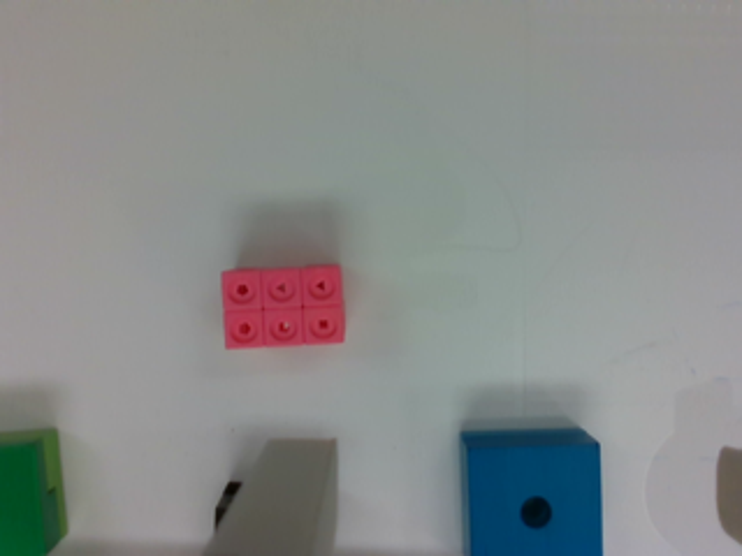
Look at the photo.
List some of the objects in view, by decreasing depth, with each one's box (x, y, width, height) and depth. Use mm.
blue cube: [461, 429, 142, 127]; 369 mm
green block: [0, 429, 67, 127]; 365 mm
pink block: [264, 308, 40, 40]; 361 mm
pink block: [304, 306, 41, 39]; 359 mm
pink block: [225, 310, 39, 40]; 357 mm
pink block: [223, 269, 39, 41]; 356 mm
pink block: [301, 264, 42, 42]; 356 mm
pink block: [262, 269, 39, 39]; 355 mm

